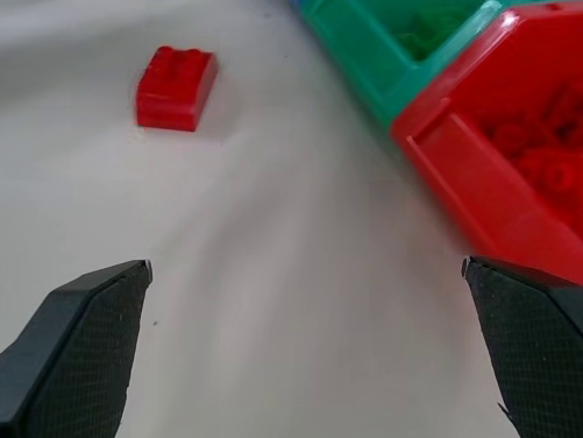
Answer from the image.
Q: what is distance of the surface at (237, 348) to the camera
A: Around 16.8 centimeters
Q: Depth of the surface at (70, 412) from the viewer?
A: Around 6.3 centimeters
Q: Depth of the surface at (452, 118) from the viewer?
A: Around 19.4 centimeters
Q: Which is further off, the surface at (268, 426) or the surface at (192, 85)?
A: The surface at (192, 85)
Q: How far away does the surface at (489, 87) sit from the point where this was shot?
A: Around 20.0 centimeters
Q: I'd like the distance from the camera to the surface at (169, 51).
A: Around 26.3 centimeters
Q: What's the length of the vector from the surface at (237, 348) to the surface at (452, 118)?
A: Around 12.8 centimeters
